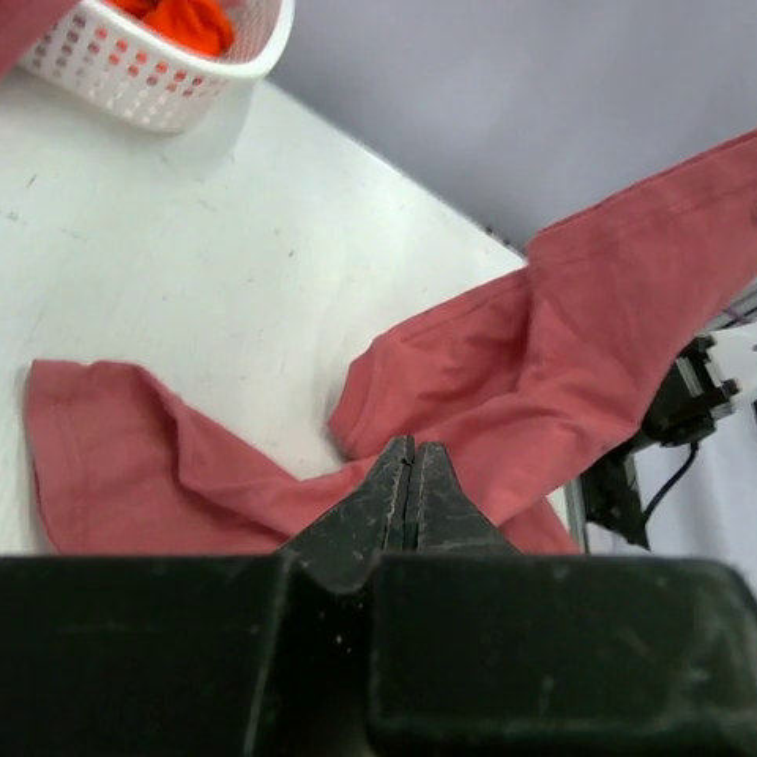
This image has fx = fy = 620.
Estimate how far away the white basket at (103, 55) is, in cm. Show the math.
Physical size ≈ 15.1 cm
Opposite edges: (24, 66), (272, 66)
Apparent size = 272 - 24 = 248 px
Distance from the camera = focal length * physical size / apparent size = 620 * 15.1 / 248 = 37.8 cm
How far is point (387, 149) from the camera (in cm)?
67.5
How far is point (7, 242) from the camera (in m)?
0.34
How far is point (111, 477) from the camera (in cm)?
30.9
